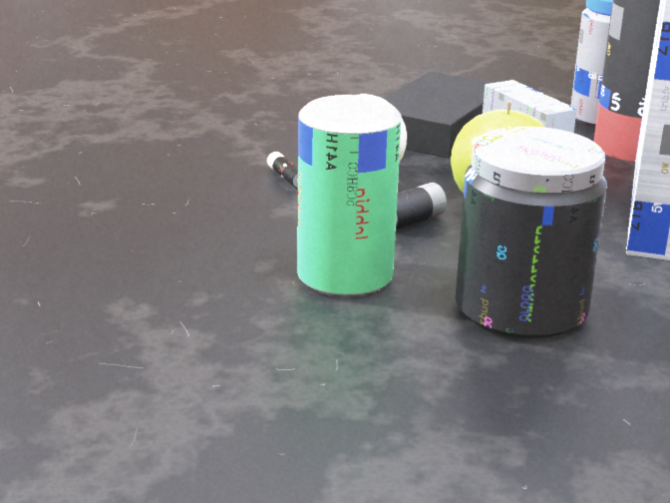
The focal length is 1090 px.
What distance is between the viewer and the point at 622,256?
2.614 feet

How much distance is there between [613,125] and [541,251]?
352mm

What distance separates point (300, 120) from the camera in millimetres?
698

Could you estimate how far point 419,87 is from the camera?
1043 mm

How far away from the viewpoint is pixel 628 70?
940 millimetres

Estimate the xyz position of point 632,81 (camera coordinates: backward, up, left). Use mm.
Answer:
(-941, 145, -254)

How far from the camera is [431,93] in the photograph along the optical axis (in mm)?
1028

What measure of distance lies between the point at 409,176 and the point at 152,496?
45.4 centimetres

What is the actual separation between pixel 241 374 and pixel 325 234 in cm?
11.8

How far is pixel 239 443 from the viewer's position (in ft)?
1.914

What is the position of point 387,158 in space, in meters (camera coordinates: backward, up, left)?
(-0.695, 0.059, -0.033)

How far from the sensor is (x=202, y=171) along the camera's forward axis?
927mm

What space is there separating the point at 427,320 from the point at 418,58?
0.600 metres

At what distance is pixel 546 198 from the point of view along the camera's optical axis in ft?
2.115

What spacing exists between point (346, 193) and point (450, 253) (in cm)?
13.2

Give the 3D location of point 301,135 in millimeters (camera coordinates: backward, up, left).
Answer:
(-699, 74, 21)

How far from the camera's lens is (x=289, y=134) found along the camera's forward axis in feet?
3.323

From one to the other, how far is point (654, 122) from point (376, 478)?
34.3 cm
